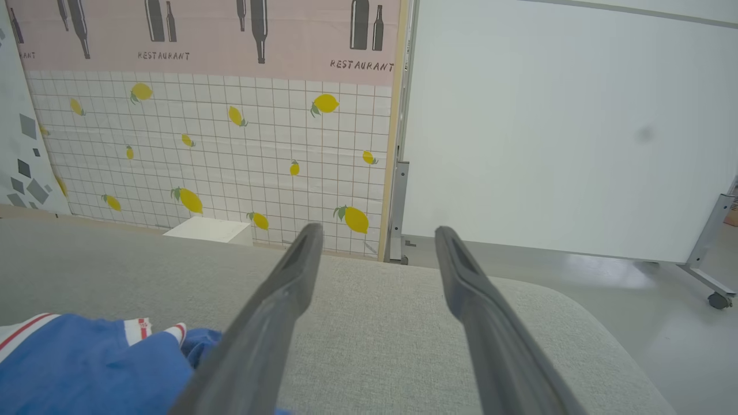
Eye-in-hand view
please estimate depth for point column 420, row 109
0.949 m
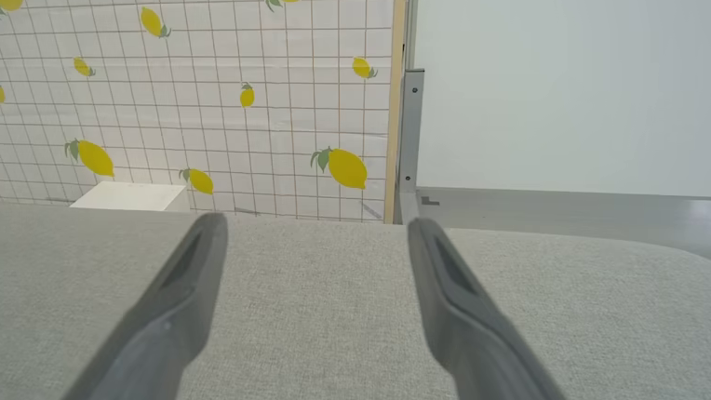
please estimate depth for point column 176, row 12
0.842 m
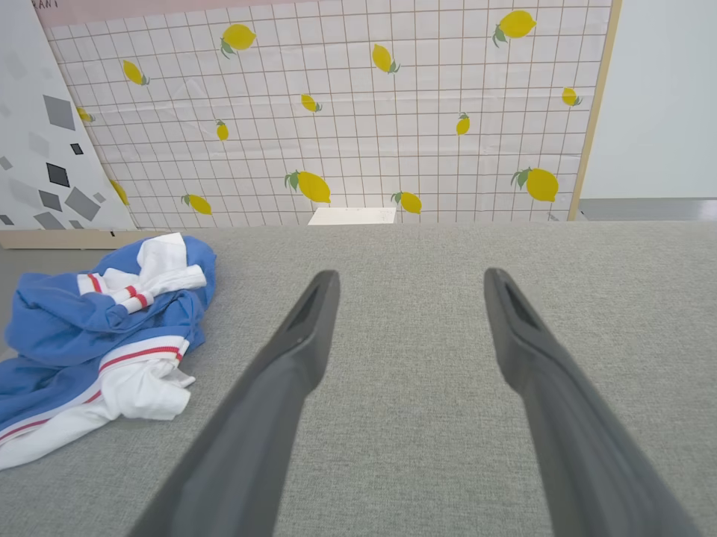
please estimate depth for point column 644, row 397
0.215 m
